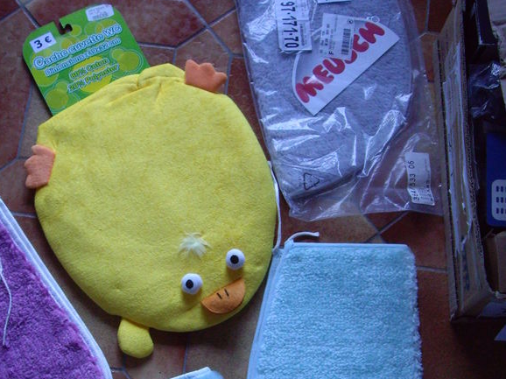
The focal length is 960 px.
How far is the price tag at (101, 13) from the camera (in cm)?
155.4
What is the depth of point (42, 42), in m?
1.541
